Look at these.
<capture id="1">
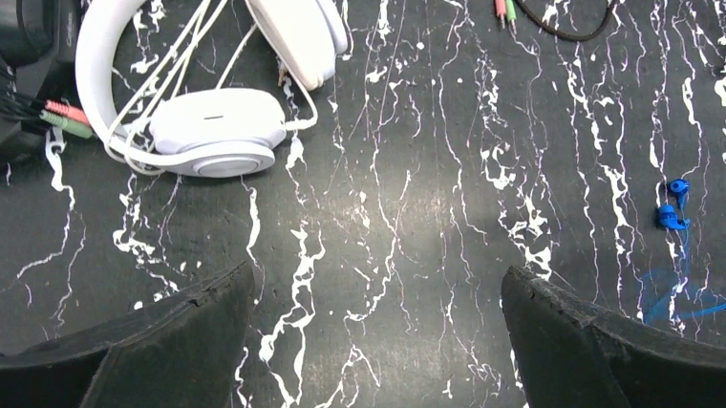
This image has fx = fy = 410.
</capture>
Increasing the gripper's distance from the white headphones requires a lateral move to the right.
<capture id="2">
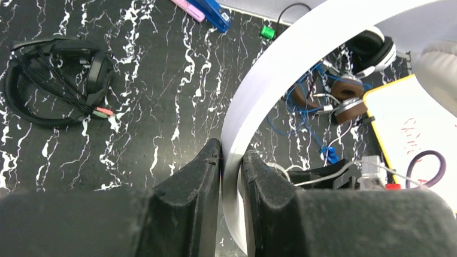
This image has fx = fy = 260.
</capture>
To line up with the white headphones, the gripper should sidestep right.
